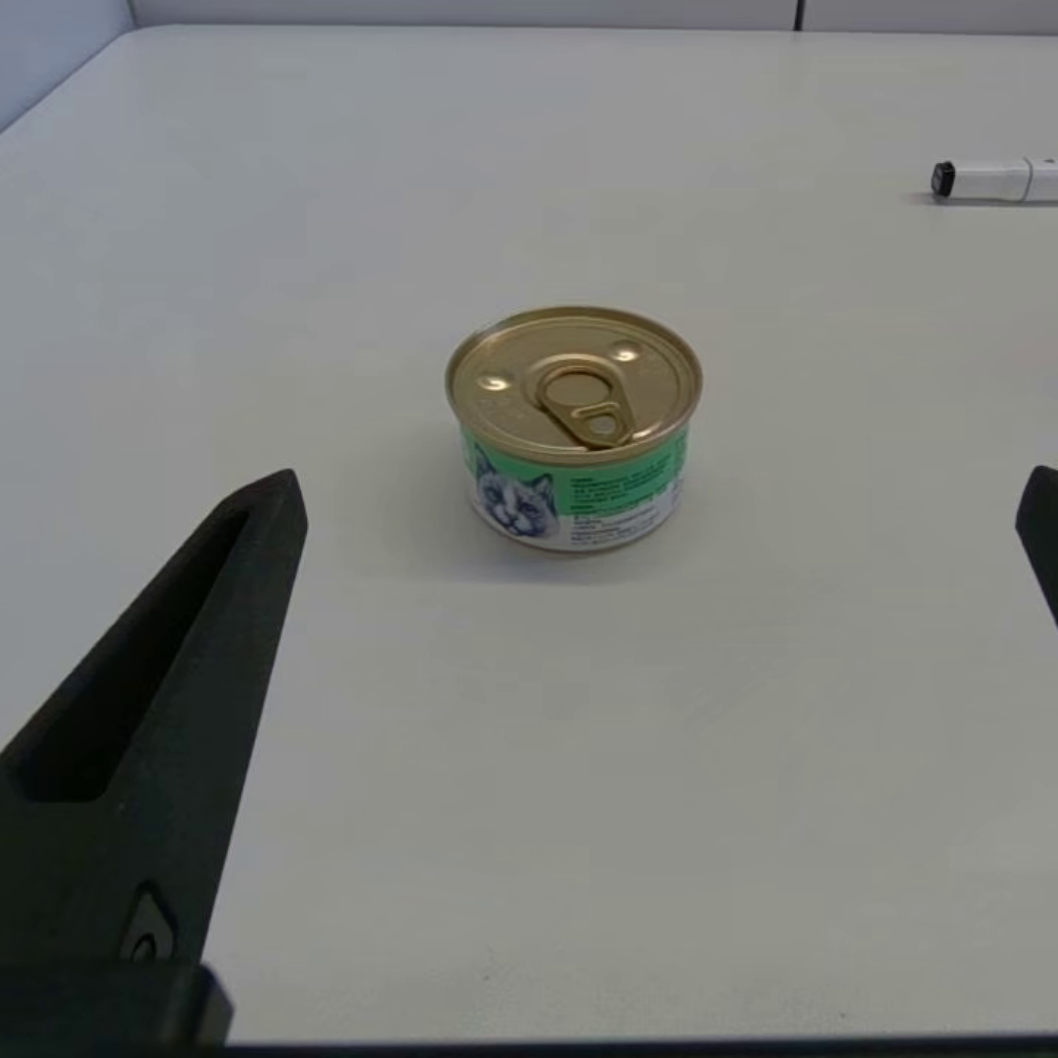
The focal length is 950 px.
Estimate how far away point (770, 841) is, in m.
0.188
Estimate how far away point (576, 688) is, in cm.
21.5
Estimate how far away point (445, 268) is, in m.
0.355
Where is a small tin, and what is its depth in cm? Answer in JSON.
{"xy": [572, 379], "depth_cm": 24.6}
